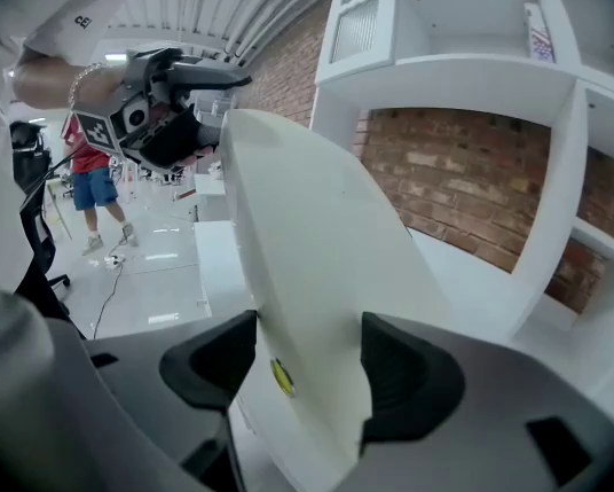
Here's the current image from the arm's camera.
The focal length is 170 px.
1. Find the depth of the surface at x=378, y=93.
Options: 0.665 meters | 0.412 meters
0.412 meters
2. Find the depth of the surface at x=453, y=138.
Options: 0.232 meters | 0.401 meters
0.401 meters
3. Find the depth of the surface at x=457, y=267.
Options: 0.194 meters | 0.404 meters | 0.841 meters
0.404 meters
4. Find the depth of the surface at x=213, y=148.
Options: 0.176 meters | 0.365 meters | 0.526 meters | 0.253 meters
0.176 meters
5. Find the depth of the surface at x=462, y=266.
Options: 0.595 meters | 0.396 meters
0.396 meters
